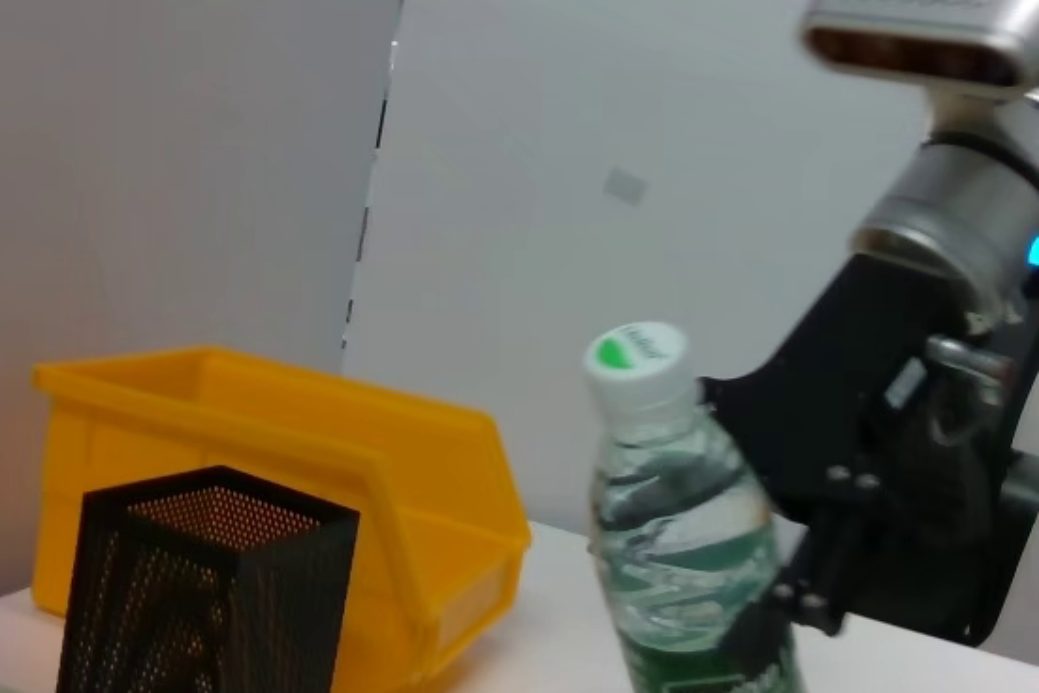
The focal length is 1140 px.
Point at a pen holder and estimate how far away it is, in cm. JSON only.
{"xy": [209, 571], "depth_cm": 38.1}
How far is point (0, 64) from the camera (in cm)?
55.5
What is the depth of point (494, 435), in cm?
60.7
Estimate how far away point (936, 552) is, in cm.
208.3
